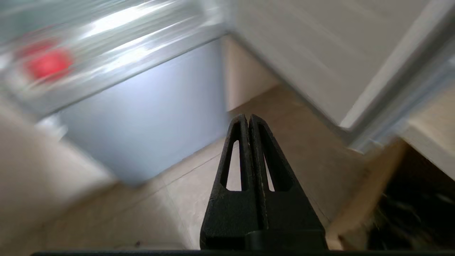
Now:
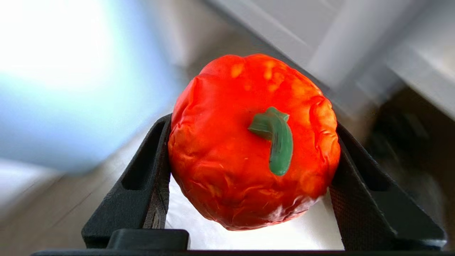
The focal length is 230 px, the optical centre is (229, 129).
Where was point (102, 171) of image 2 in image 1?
[147, 187]
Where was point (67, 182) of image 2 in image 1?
[118, 190]
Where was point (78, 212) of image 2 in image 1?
[120, 219]
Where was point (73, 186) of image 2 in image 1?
[121, 195]
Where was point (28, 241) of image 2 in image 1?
[76, 235]
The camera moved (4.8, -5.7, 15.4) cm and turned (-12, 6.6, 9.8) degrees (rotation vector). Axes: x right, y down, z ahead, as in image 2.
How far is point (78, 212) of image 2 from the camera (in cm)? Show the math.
Match in image 1: (120, 219)
Lens distortion: small
Corrected for the turn = (120, 219) rotated by (12, -6.6, -9.8) degrees = (108, 190)
Shift in x = 108 - 78 = 30 px
Pixels from centre = 108 - 229 = -121 px
Depth = (focal length × move right - pixels from centre × move ahead) / shift = (230 × 4.8 - (-121) × 15.4) / 30 = (1104 - (-1863.4)) / 30 = 2967.4 / 30 = 98.9 cm
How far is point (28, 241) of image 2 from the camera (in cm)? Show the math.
Match in image 1: (76, 235)
Lens distortion: small
Corrected for the turn = (76, 235) rotated by (12, -6.6, -9.8) degrees = (67, 213)
Shift in x = 67 - 28 = 39 px
Pixels from centre = 67 - 229 = -162 px
Depth = (focal length × move right - pixels from centre × move ahead) / shift = (230 × 4.8 - (-162) × 15.4) / 39 = (1104 - (-2494.8)) / 39 = 3598.8 / 39 = 92.3 cm
